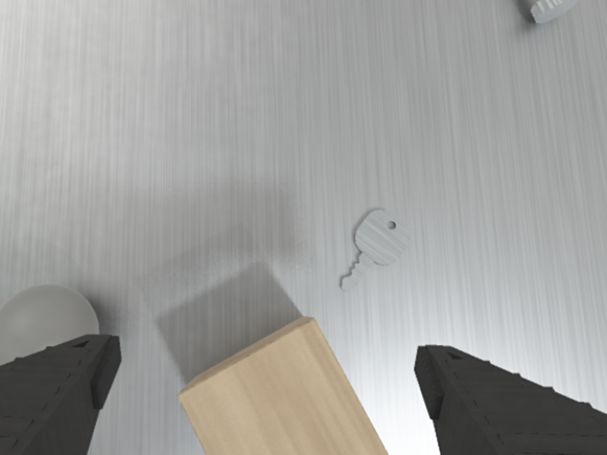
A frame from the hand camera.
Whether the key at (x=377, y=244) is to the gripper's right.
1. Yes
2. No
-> 1
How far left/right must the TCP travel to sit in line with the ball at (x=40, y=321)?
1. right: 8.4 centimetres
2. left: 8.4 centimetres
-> 2
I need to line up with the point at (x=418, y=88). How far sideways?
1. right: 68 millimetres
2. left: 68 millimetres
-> 1
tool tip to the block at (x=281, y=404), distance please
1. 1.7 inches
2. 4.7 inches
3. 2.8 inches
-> 3
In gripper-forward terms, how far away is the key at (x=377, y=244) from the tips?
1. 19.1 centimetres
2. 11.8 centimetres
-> 2
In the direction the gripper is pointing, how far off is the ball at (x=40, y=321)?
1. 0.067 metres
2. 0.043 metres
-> 1
